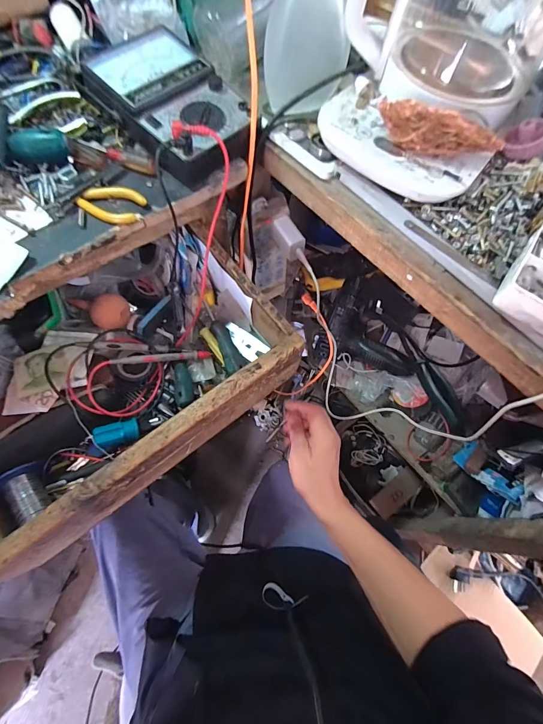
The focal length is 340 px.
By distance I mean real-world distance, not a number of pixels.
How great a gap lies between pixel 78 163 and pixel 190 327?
0.729ft

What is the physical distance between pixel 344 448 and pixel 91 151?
2.513 feet

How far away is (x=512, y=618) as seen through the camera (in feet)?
2.106

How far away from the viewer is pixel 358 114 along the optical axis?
1.139ft

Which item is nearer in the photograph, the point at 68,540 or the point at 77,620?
the point at 68,540

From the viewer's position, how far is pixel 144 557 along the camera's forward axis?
0.500 m

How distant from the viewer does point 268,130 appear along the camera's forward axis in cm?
37.6

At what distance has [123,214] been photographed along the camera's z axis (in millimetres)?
342

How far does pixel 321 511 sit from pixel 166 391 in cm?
25.1

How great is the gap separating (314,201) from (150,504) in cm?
57.8

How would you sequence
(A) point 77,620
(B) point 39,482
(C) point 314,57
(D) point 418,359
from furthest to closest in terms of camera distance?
1. (A) point 77,620
2. (D) point 418,359
3. (B) point 39,482
4. (C) point 314,57

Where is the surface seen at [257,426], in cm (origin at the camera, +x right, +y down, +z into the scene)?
(-4.5, 20.6, 108.3)

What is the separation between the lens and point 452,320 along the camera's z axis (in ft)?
1.060

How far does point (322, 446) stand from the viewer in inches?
17.22

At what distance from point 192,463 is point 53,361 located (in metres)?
0.433

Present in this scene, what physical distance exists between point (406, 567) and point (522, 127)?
467 millimetres

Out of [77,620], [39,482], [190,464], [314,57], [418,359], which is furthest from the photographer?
[77,620]

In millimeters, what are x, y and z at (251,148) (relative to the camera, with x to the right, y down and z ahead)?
(-22, -235, 372)

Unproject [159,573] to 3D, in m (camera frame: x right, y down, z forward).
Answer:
(-0.162, 0.305, 0.488)

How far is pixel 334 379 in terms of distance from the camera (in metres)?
0.692

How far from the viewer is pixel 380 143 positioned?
0.333m

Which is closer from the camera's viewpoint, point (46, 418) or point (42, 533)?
point (42, 533)

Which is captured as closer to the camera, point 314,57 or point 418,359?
point 314,57
